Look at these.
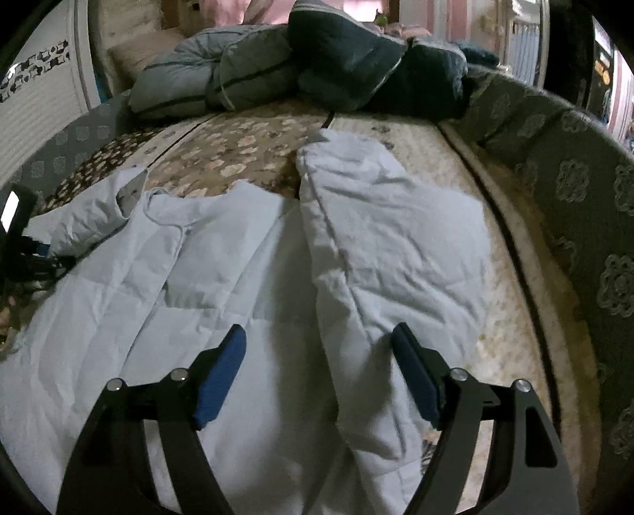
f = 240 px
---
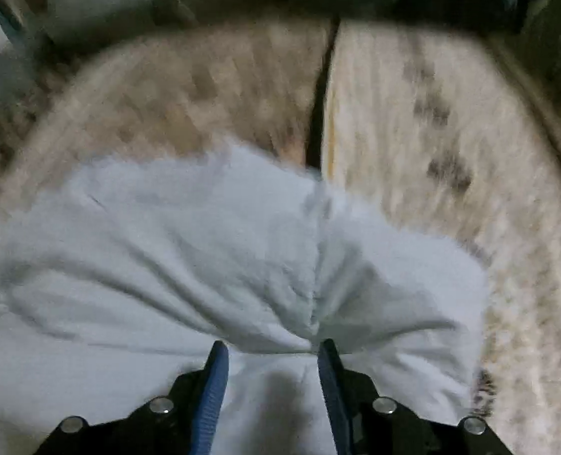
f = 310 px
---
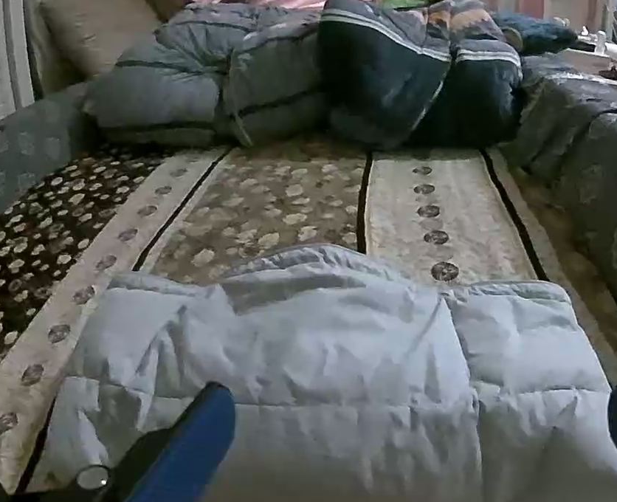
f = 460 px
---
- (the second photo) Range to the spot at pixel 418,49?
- Close to 41.3 cm.
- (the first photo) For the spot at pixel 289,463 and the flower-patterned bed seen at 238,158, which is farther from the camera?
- It would be the flower-patterned bed seen at 238,158.
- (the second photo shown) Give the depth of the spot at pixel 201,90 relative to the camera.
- Depth: 39.3 cm.
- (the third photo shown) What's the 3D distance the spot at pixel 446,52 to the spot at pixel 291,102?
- It comes to 45.9 cm.
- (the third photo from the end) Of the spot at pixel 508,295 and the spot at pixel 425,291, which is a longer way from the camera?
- The spot at pixel 508,295 is further away.
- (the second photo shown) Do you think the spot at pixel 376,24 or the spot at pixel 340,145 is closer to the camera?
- That would be the spot at pixel 340,145.
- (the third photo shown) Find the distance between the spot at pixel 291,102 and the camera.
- It's roughly 125.2 cm from the lens.
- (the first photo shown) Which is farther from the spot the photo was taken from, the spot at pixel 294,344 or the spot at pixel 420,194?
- The spot at pixel 420,194 sits farther back.
